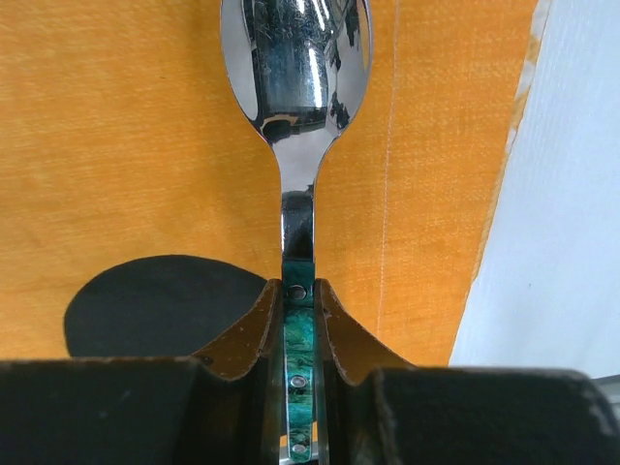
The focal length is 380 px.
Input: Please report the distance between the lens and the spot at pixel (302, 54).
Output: Roughly 9.3 centimeters from the viewpoint.
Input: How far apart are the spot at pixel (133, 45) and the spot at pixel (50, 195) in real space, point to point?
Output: Looks like 6.2 centimeters.
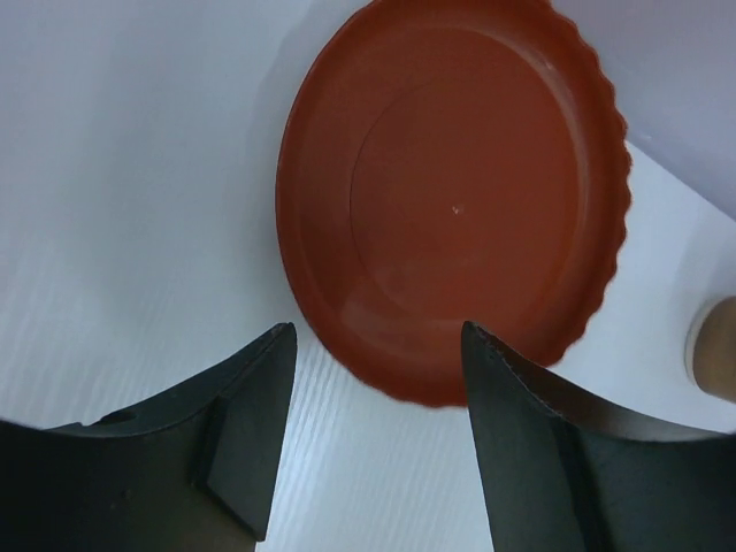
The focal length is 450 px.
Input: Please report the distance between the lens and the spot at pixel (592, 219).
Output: Roughly 22.2 centimeters from the viewpoint.
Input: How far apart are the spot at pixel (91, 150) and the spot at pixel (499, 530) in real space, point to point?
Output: Looks like 14.7 centimeters.
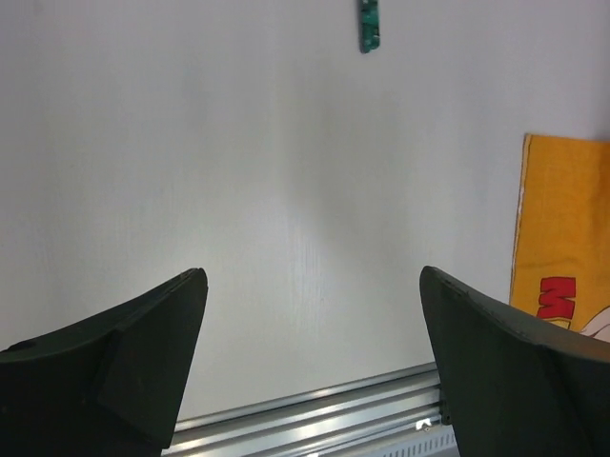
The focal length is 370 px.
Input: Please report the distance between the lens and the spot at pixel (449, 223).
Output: Roughly 55.9 centimeters from the viewpoint.
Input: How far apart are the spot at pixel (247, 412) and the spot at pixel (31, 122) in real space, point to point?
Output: Looks like 40.0 centimeters.
